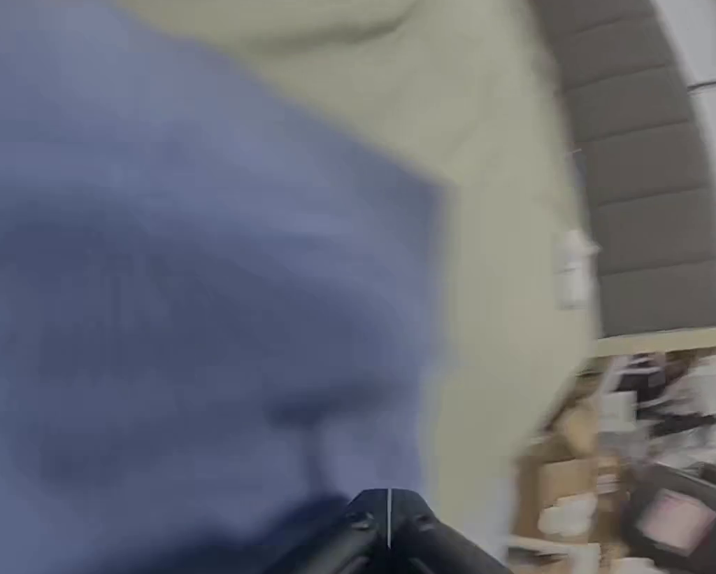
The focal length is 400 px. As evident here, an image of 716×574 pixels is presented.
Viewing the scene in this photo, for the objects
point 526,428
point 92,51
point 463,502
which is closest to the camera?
point 92,51

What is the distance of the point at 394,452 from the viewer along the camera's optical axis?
0.182 metres

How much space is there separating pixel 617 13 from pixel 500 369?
1058 mm

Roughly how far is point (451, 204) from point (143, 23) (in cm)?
21.0

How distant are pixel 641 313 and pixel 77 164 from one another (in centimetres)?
99.5

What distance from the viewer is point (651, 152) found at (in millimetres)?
729

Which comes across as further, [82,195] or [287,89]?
[287,89]

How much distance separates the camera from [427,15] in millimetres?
273

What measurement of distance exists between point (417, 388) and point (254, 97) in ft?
0.520

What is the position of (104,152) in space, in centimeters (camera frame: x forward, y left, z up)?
(9.2, 7.0, 3.8)

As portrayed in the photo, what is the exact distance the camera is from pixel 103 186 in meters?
0.092

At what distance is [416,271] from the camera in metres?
0.213

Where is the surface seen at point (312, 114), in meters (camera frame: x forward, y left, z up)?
(0.159, 0.020, 0.073)

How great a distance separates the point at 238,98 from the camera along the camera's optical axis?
12.9 centimetres

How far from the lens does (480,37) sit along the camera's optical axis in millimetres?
388

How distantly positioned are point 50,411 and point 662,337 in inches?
39.89

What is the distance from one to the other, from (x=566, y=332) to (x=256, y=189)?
55.3cm

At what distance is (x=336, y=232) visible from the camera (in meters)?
0.165

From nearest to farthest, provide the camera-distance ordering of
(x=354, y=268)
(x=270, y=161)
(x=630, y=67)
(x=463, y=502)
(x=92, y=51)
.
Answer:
(x=92, y=51) → (x=270, y=161) → (x=354, y=268) → (x=463, y=502) → (x=630, y=67)

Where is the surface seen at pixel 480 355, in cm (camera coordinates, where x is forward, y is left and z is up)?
(27.7, -8.9, -5.0)

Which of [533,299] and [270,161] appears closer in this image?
[270,161]

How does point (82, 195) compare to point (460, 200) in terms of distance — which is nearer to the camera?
point (82, 195)

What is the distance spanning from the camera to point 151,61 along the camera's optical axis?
103 mm
